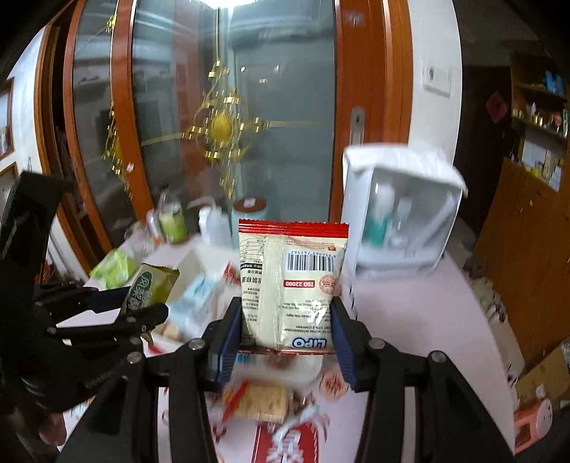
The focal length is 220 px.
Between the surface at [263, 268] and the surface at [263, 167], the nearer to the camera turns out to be the surface at [263, 268].
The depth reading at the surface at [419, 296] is 44 centimeters.
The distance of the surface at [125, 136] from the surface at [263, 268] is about 73 centimeters.
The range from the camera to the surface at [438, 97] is 35 centimeters.
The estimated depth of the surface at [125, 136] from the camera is 50 centimeters.
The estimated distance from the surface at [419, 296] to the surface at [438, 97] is 51 centimeters.
